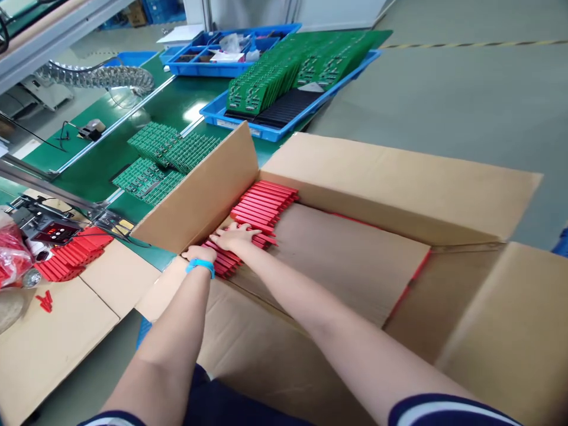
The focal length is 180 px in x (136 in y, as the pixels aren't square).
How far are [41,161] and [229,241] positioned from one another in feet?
3.902

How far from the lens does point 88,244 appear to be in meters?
0.405

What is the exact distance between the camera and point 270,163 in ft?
1.909

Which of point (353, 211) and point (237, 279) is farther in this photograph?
point (353, 211)

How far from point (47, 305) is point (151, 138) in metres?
0.843

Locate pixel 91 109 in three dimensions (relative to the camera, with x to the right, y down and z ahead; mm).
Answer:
(-1135, -938, 778)

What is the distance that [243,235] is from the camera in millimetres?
469

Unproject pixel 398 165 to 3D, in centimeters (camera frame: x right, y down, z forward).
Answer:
(23.9, -15.5, 65.5)

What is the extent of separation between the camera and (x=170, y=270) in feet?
1.331

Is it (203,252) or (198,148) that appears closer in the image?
(203,252)

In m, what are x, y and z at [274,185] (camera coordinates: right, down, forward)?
(-0.023, -0.105, 0.615)

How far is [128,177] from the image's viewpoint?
0.448m

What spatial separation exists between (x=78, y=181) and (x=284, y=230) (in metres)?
1.087

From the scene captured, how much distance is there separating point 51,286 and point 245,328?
2.116 feet

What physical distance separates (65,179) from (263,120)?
1.027m

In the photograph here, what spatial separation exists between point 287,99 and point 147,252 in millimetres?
920

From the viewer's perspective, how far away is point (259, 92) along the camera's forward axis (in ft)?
2.245

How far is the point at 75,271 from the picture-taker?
1.213 ft

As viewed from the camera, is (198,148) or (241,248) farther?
(198,148)

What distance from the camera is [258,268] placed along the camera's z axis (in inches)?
15.18

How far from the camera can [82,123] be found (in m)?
0.723
